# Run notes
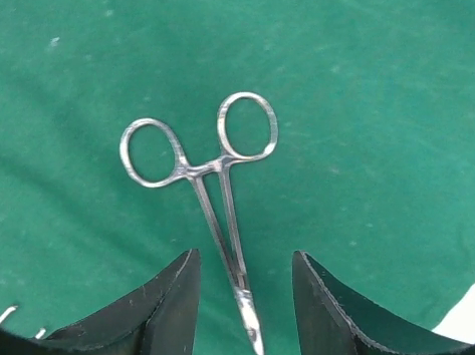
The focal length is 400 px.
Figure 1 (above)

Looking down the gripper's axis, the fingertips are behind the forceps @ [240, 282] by 0.7 centimetres.
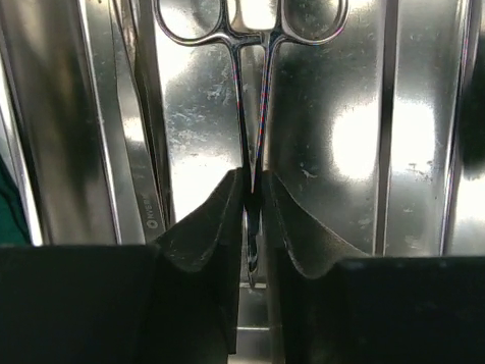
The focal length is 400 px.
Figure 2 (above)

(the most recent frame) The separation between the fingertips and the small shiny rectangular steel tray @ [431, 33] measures 8.3 centimetres.
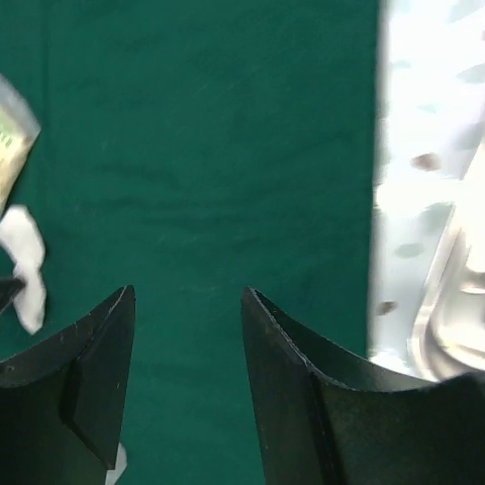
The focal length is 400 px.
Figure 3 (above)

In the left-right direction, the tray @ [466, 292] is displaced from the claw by 14.6 centimetres to the right.
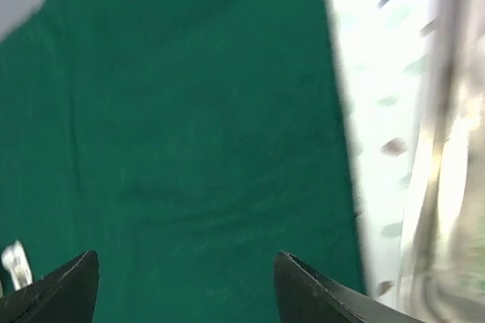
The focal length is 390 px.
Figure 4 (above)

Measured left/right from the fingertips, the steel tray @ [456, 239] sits 14.7 centimetres to the right.
